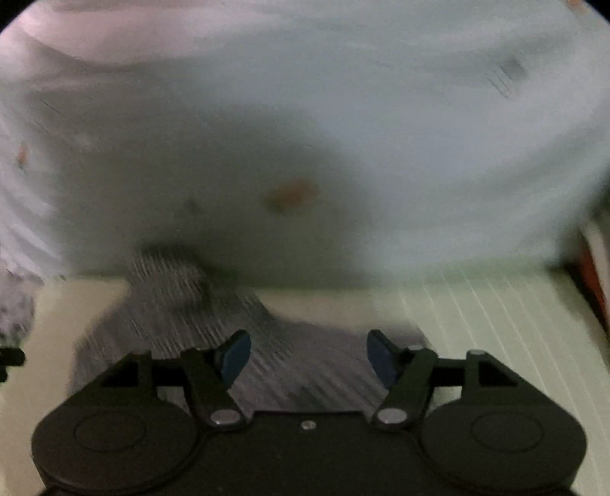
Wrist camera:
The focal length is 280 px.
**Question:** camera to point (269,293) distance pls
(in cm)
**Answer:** 34.9

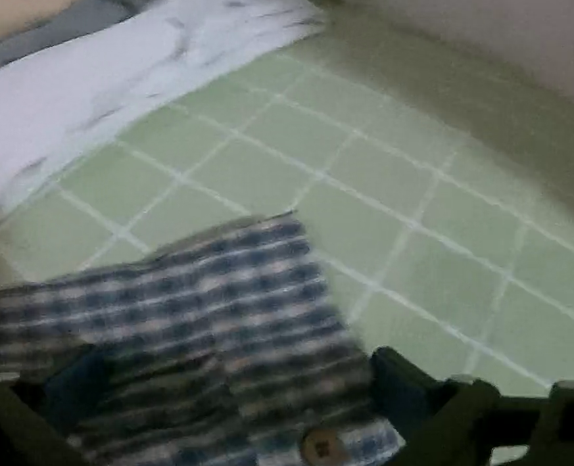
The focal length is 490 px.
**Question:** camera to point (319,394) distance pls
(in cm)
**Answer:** 14.4

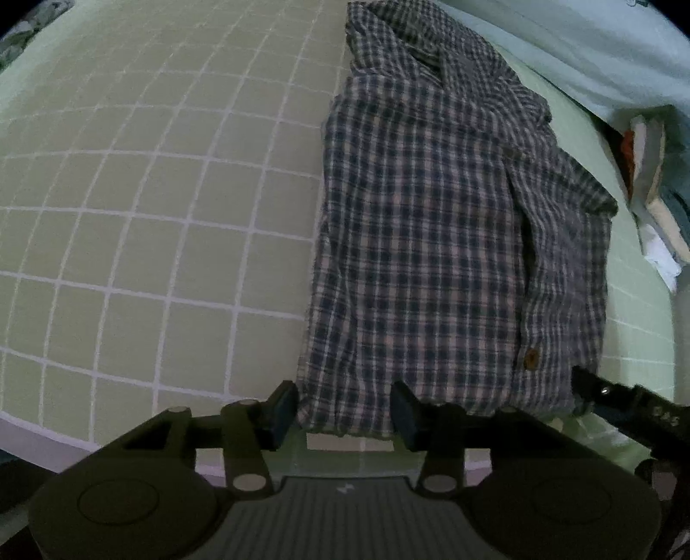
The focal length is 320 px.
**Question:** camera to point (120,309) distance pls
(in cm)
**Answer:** 12.3

